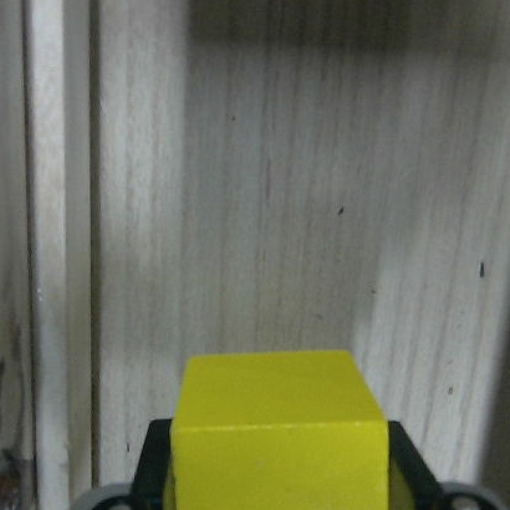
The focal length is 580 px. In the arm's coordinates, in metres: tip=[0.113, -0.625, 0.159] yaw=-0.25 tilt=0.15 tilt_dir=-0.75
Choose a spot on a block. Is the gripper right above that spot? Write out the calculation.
Block: at (280, 447)
Going straight down, the gripper lands at: (274, 451)
Offset right in the picture ≈ -0.003 m
Offset up in the picture ≈ 0.016 m
Picture right, in the arm's axes = (cos(yaw), sin(yaw)) = (cos(-0.25), sin(-0.25)) = (0.969, -0.247)
Picture up, in the arm's axes = (-sin(yaw), cos(yaw)) = (0.247, 0.969)
Move = offset right × picture right + offset up × picture up = -0.003 × (0.969, -0.247) + 0.016 × (0.247, 0.969) = (0.001, 0.016) m
New position = tip + move = (0.113, -0.625) + (0.001, 0.016) = (0.114, -0.609) m
Distance to move = √(0.001² + 0.016²) = 0.016 m
Lined up (within 0.02 m)? 0.016 < 0.02, so yes
